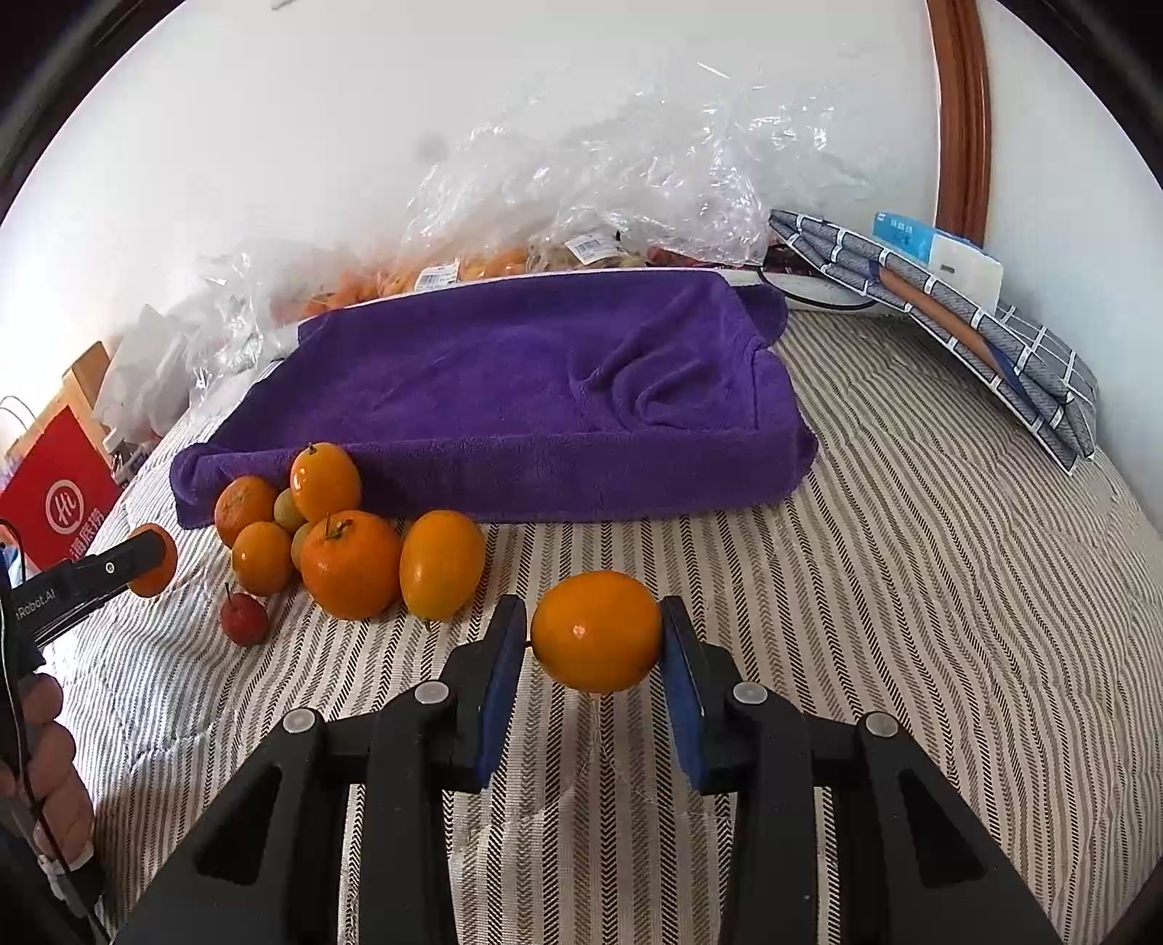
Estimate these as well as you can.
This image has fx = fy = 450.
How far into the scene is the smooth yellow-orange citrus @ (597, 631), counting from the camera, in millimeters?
97 mm
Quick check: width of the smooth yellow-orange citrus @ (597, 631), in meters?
0.03 m
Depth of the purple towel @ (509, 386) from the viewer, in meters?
0.25 m
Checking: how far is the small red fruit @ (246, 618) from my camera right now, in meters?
0.14 m
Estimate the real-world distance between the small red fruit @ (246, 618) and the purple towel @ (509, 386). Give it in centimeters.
19 cm
